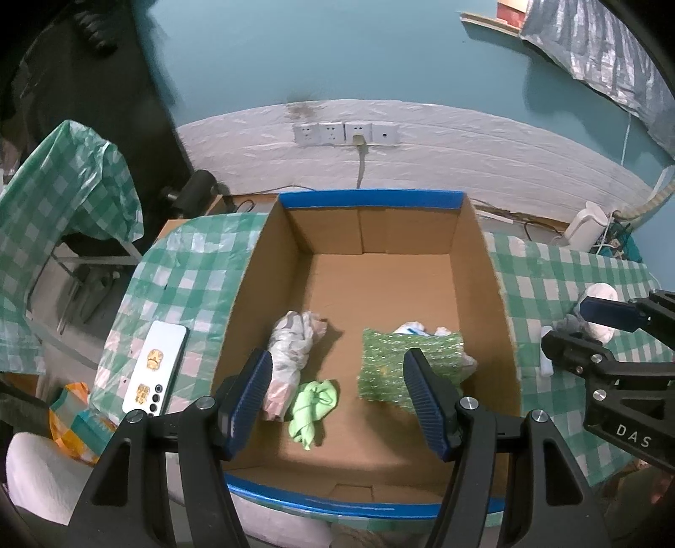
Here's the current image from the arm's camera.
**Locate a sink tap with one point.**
not in the image

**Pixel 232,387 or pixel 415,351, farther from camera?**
pixel 415,351

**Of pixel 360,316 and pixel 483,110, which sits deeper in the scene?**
pixel 483,110

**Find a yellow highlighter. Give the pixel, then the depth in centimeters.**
not in this picture

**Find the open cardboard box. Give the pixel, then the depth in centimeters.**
371,197, 28.2 centimetres

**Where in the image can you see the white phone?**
155,371

